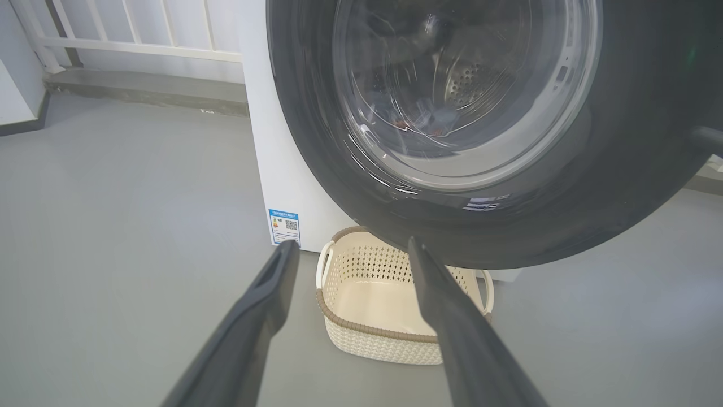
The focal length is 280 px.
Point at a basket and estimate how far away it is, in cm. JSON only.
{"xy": [357, 286], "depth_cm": 59.5}
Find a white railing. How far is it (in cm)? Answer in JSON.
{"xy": [94, 43], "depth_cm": 114.7}
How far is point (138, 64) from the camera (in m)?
1.30
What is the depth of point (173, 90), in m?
1.19
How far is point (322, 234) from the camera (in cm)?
59.3
